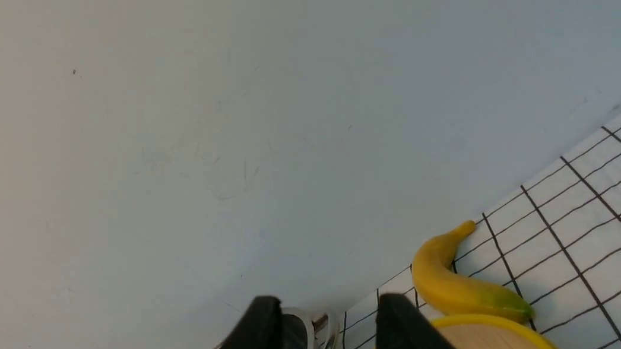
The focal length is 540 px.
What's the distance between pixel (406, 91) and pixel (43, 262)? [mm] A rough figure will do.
around 460 mm
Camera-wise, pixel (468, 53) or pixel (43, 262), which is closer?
pixel (468, 53)
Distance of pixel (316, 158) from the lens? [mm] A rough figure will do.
around 572 mm
